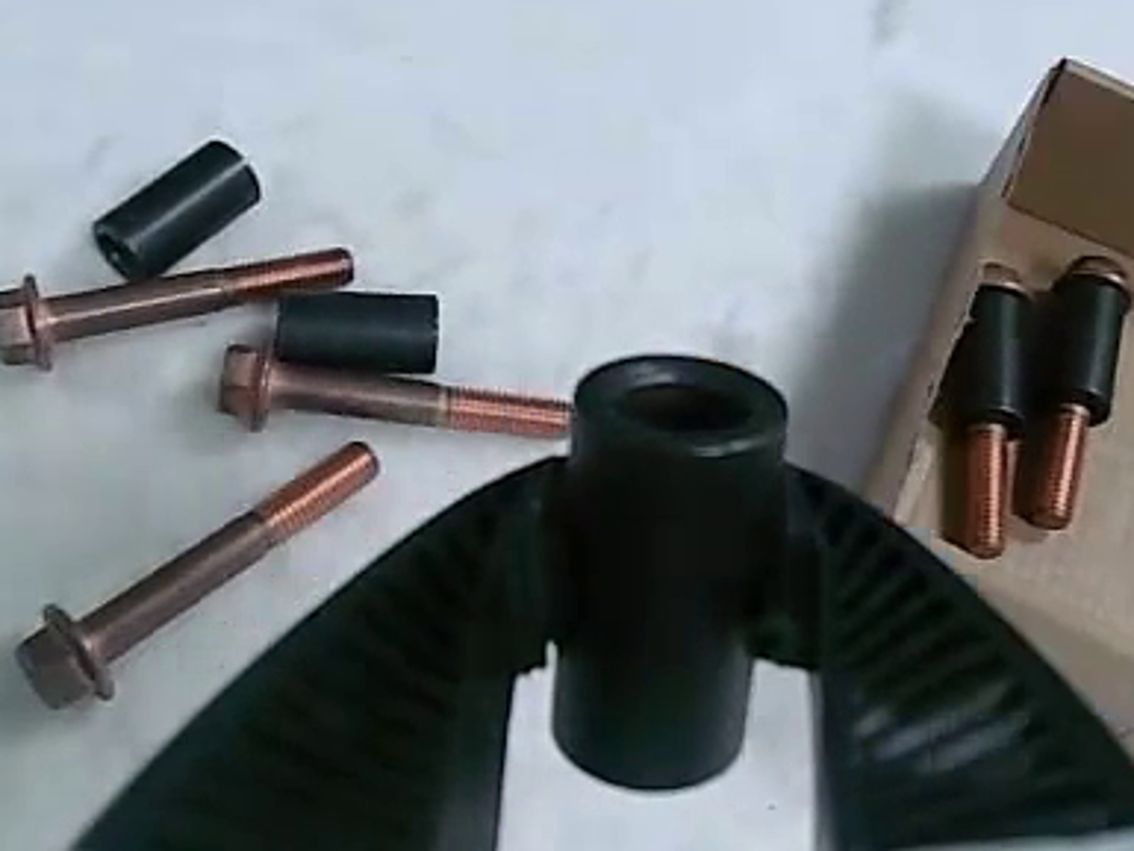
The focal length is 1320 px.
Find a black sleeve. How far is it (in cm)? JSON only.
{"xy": [675, 454], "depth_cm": 11.6}
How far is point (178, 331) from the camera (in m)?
0.288
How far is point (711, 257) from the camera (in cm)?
33.1
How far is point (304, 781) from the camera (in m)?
0.088
